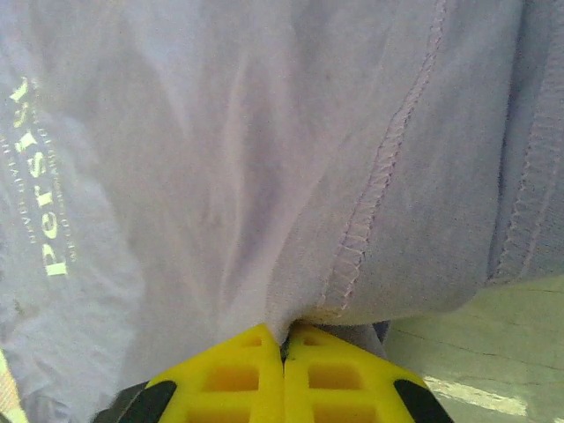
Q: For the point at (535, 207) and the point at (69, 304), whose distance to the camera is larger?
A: I'd go with the point at (69, 304).
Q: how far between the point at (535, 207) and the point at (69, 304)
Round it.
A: About 0.36 m, straight-line.
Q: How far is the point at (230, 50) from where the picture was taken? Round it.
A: 0.18 m from the camera.
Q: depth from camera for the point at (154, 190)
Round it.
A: Depth: 0.23 m.
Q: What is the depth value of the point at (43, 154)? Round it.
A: Looks like 0.31 m.
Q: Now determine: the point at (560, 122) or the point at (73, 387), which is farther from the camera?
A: Probably the point at (73, 387).
